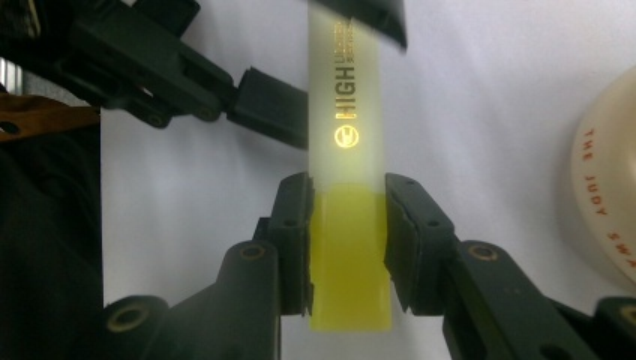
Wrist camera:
How much distance separates the camera from point (186,275)? (in metres) Tell me briefly.
0.148 meters or so.

Point (59,161) is how far from the camera? (in metres) Tell me briefly.
Close to 0.277 meters.

From where this photo was taken, how far away is the highlighter located at (348,150)? (in metres) Answer in a sentence.
It's about 0.084 meters away.

